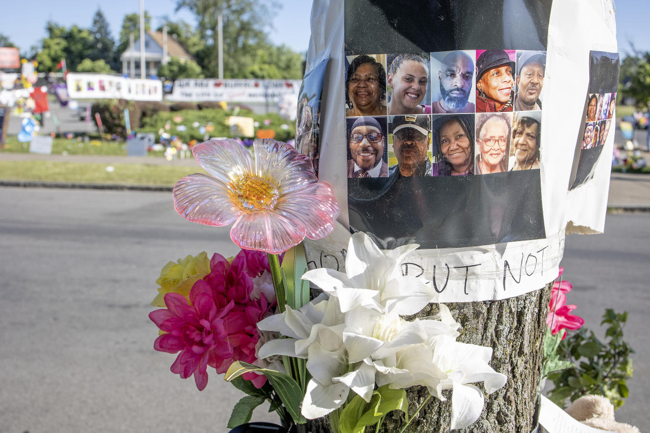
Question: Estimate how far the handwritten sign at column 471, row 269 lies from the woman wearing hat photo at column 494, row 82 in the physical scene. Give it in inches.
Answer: About 7.9in, straight-line.

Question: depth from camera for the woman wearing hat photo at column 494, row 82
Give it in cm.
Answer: That's 90.0cm.

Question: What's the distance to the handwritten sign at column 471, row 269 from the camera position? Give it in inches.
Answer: About 36.7in from the camera.

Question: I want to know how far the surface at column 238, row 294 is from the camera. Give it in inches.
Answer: The surface at column 238, row 294 sits about 37.9in away.

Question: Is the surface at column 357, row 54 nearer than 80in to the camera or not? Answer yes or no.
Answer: yes

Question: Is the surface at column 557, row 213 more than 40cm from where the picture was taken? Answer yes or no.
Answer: yes

